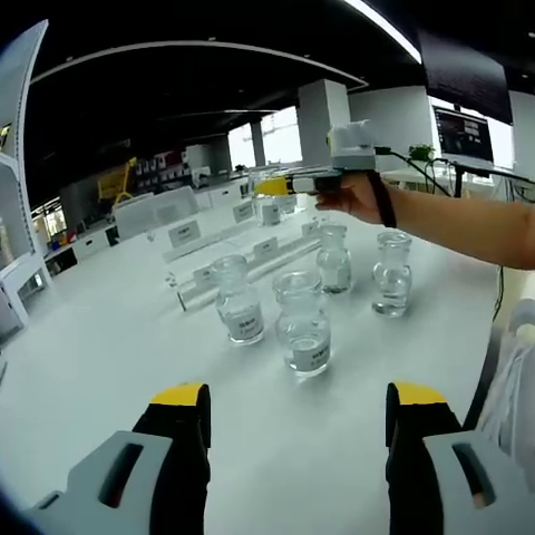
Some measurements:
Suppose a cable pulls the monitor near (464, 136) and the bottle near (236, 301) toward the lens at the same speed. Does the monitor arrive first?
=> No.
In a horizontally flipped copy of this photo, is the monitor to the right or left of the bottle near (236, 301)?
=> Left.
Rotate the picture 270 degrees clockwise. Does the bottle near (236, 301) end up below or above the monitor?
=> Below.
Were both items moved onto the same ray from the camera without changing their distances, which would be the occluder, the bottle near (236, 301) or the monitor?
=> The bottle.
